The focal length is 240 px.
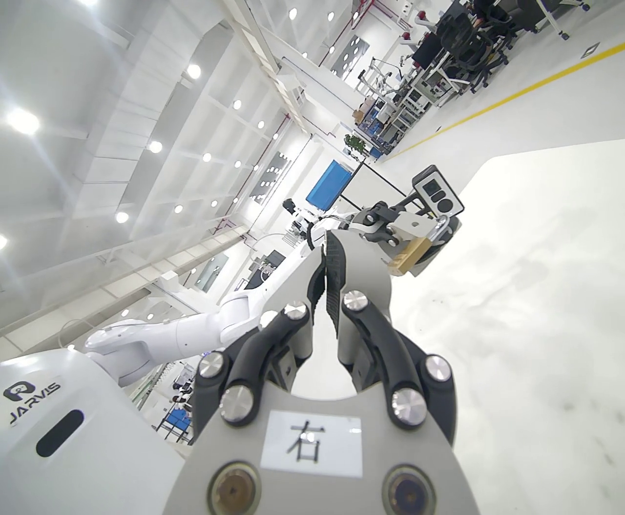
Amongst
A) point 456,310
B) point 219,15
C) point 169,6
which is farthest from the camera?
point 219,15

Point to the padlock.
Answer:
(408, 256)

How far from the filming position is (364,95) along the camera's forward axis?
5.254m

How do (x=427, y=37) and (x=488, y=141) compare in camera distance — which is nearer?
(x=488, y=141)

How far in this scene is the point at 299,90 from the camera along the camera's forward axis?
17.601 ft

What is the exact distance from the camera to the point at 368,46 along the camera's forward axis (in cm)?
562.9

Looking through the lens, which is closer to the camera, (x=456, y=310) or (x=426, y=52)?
(x=456, y=310)

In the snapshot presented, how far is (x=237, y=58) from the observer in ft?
12.431

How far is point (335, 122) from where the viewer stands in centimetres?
594.0

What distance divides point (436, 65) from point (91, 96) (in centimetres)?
497.3

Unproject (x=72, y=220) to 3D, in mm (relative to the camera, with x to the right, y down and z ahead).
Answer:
(-3450, -379, 2972)

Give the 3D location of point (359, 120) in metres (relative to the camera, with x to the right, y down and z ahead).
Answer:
(0.968, -2.888, 5.215)

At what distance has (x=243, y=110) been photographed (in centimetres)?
479.0

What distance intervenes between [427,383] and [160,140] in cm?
460.1

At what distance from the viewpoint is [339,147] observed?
6.188m

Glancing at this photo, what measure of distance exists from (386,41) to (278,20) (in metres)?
3.138

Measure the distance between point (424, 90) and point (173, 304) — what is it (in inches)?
268.33

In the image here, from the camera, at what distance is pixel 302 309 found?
8.5cm
